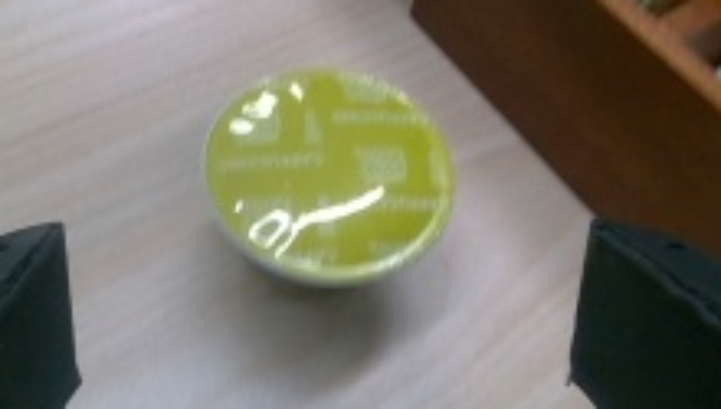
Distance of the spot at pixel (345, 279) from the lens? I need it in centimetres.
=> 13.8
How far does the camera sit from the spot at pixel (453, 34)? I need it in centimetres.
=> 21.4
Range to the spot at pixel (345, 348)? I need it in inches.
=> 6.6
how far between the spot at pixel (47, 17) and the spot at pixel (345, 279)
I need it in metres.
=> 0.131
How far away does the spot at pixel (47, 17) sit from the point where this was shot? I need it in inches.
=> 8.0
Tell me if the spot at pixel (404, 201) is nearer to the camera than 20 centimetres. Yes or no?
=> yes
